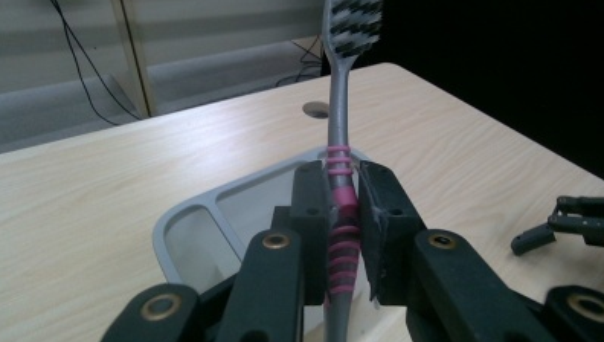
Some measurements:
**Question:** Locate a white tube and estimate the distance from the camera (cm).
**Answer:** I can't see the white tube here.

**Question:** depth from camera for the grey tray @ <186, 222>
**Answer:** About 19.5 centimeters

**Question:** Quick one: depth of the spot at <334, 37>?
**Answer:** About 10.1 centimeters

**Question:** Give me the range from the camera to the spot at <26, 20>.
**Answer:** About 107.3 centimeters

